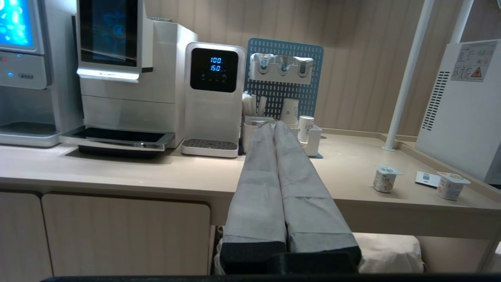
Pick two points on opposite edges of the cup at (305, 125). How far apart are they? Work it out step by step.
Actual size ≈ 9.4 cm
Endpoints: (303, 142), (307, 116)
Size in pixels = sqrt((307 - 303)^2 + (142 - 116)^2) = 26 px
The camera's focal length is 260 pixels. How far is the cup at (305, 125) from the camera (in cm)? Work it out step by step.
Depth = focal length * actual size / size in pixels = 260 * 9.4 / 26 = 94.0 cm
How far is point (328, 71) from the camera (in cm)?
124.2
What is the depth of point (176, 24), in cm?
74.8
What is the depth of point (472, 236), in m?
0.727
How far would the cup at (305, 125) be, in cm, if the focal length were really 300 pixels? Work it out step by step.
Depth = focal length * actual size / size in pixels = 300 * 9.4 / 26 = 108.5 cm
